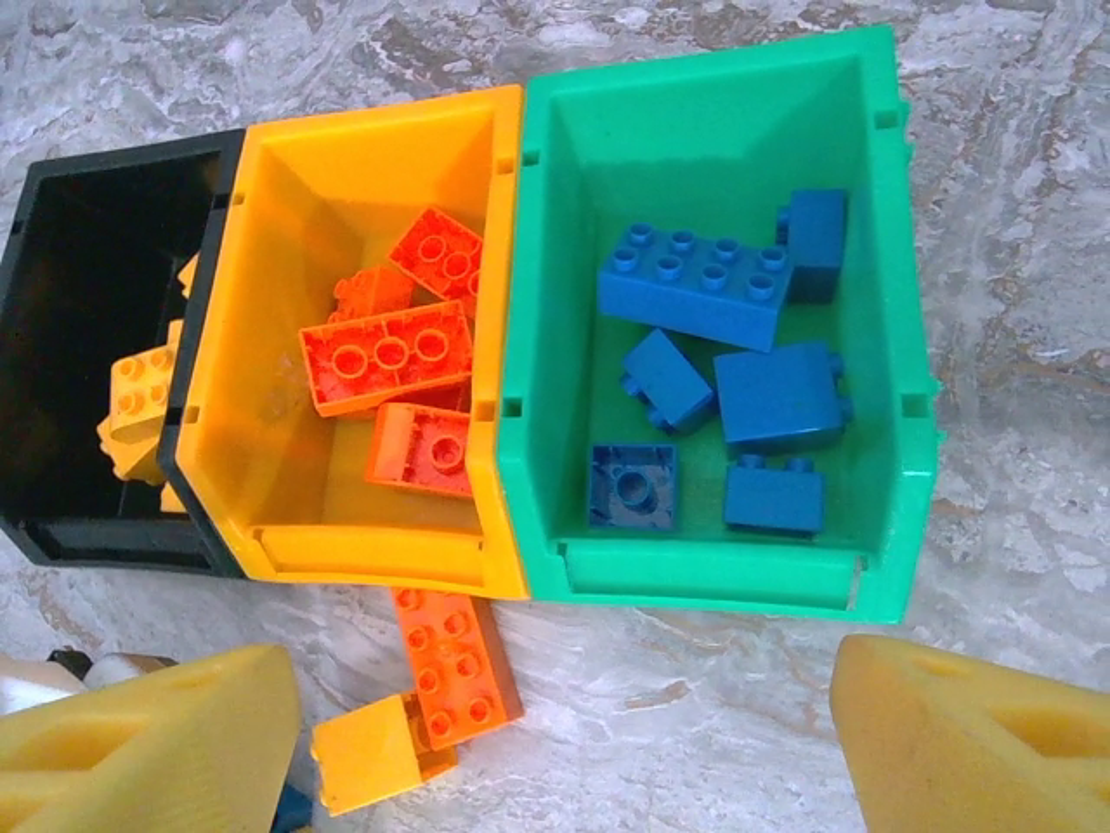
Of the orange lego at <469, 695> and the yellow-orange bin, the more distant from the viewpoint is the yellow-orange bin.
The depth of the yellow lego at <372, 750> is 0.241 metres.
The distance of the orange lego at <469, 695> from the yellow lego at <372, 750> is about 0.039 metres.
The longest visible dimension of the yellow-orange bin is 0.180 metres.
